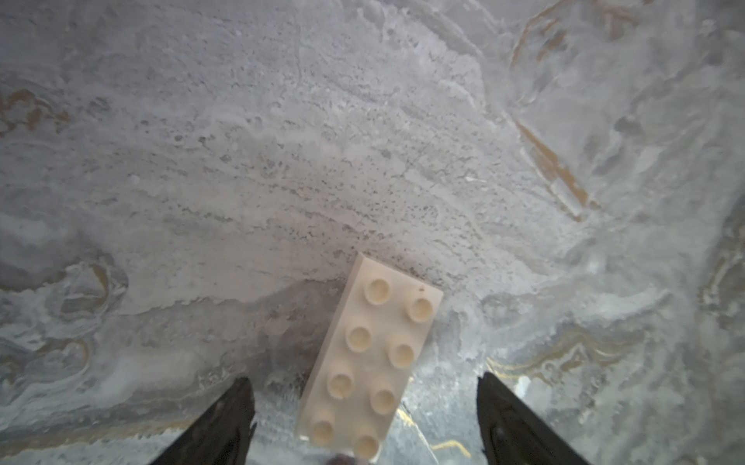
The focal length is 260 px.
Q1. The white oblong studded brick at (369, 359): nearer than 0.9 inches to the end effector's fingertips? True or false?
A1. True

